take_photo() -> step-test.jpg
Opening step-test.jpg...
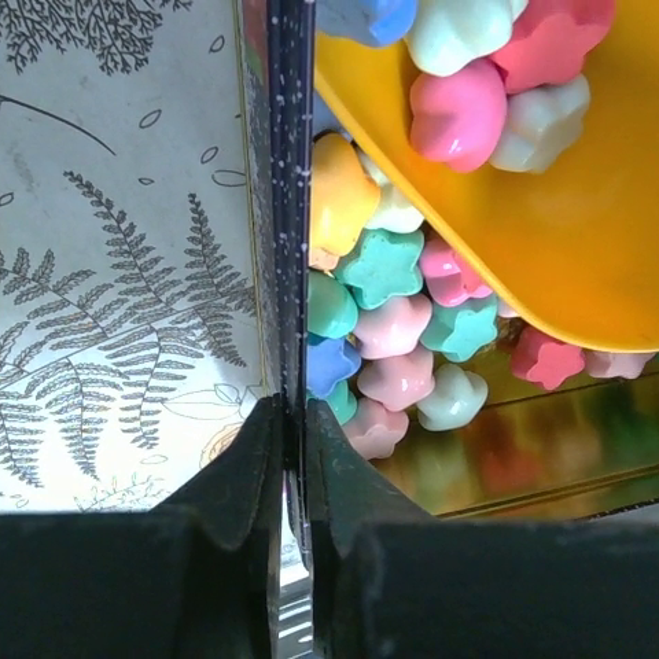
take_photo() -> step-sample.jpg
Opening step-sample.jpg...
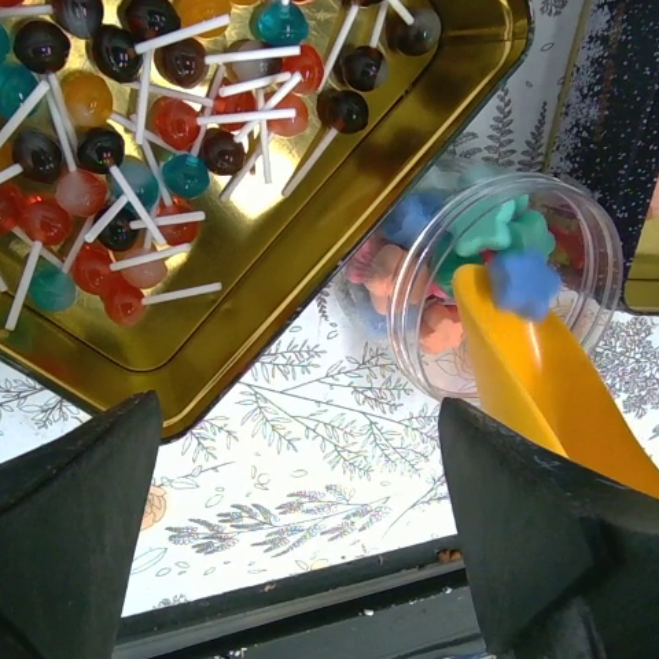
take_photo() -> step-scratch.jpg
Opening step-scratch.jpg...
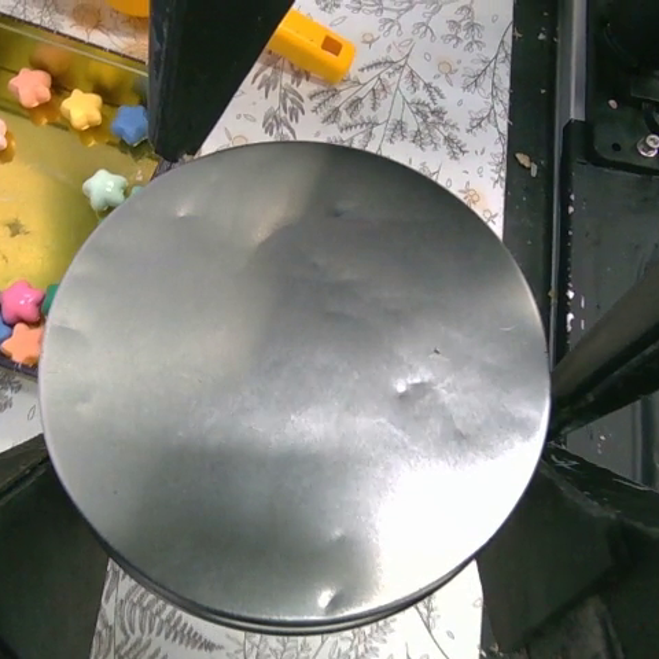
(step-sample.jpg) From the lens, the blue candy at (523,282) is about 18.3 centimetres away.
